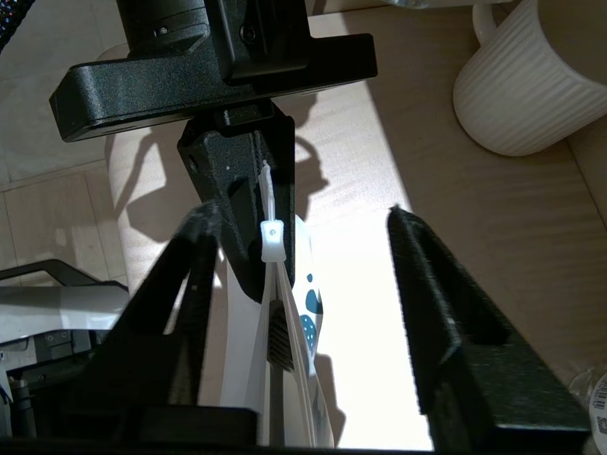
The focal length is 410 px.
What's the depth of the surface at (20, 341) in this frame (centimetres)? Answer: about 71.7 centimetres
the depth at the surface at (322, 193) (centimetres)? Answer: about 30.1 centimetres
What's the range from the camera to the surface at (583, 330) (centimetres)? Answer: about 30.9 centimetres
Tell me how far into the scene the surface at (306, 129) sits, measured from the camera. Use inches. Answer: about 12.2 inches
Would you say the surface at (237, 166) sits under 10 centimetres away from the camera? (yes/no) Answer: no
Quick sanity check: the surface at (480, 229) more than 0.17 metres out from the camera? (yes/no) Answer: yes
